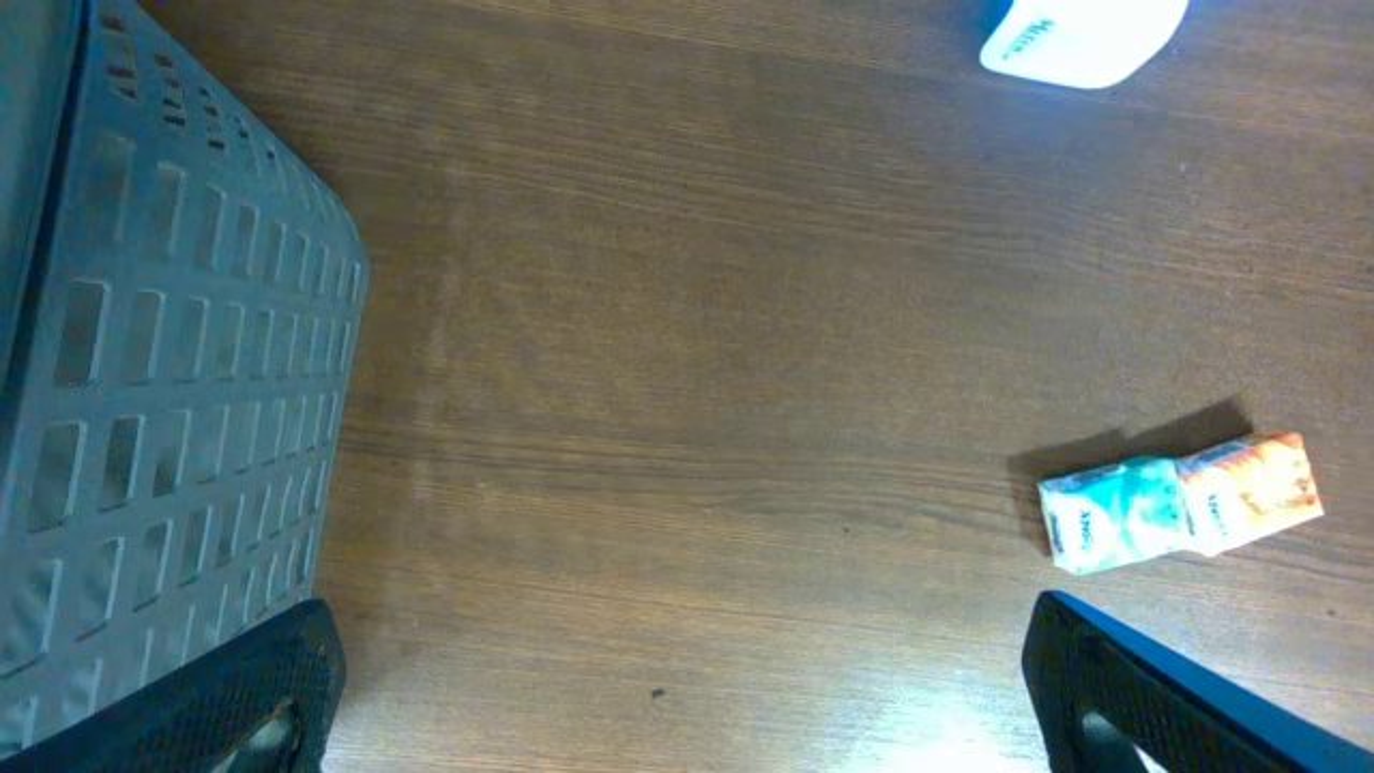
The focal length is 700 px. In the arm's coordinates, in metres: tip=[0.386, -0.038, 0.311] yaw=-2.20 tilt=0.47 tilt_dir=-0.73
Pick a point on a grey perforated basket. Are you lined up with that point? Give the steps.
Grey perforated basket: pixel (187, 325)
Spot straight below the gripper: (661, 450)
Gap right in the image ≈ -0.155 m
Gap up in the image ≈ 0.053 m
Image right, in the arm's axes = (cos(yaw), sin(yaw)) = (cos(-2.20), sin(-2.20)) = (-0.589, -0.808)
Image up, in the arm's axes = (-sin(yaw), cos(yaw)) = (0.808, -0.589)
Move = gap right × image right + gap up × image up = -0.155 × (-0.589, -0.808) + 0.053 × (0.808, -0.589) = (0.134, 0.094) m
Goal = tip + move = (0.386, -0.038) + (0.134, 0.094) = (0.520, 0.056) m
Length of the move = √(0.134² + 0.094²) = 0.164 m
Lined up (within 0.02 m)? 0.164 ≥ 0.02, so no
